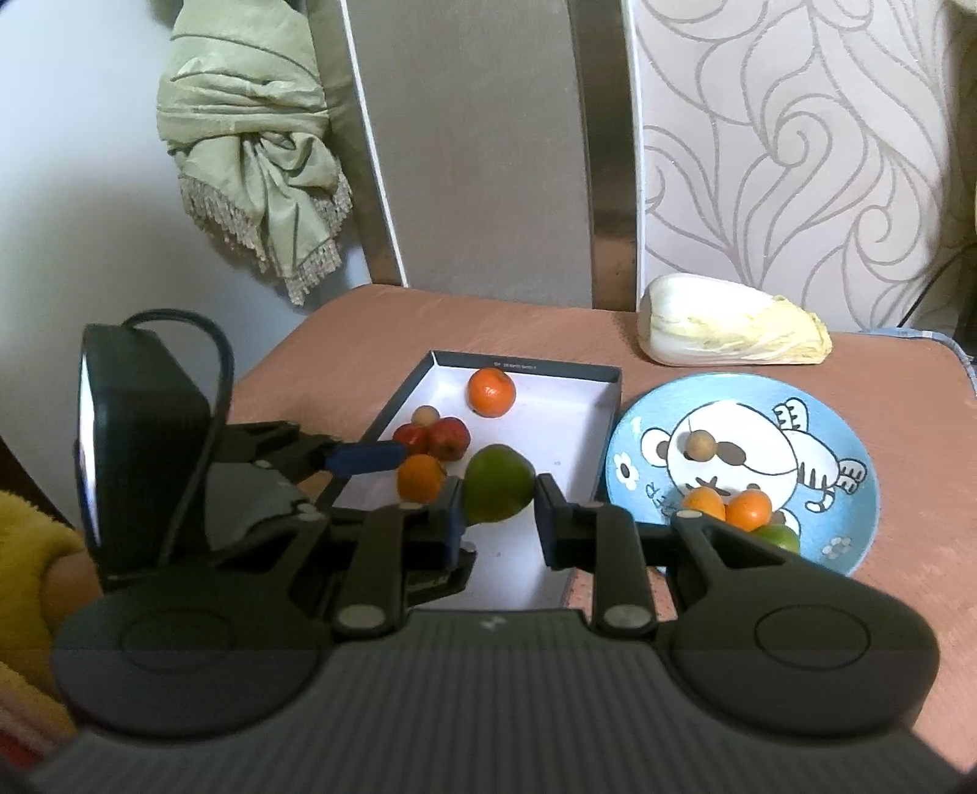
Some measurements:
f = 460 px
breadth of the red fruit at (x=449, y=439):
3.2 centimeters
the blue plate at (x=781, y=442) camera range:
30.7 centimeters
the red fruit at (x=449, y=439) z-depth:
33.8 centimeters
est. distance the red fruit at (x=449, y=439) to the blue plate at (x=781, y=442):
26.4 centimeters
